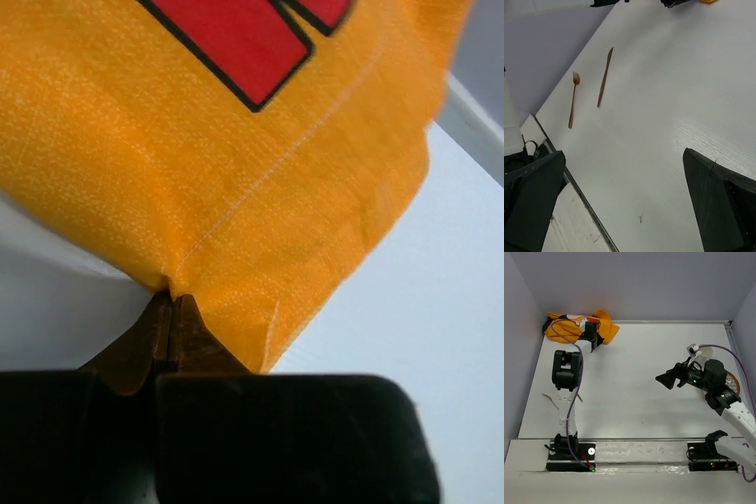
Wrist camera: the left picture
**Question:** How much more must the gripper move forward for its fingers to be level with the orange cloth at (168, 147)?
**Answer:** Something like 3.4 centimeters.

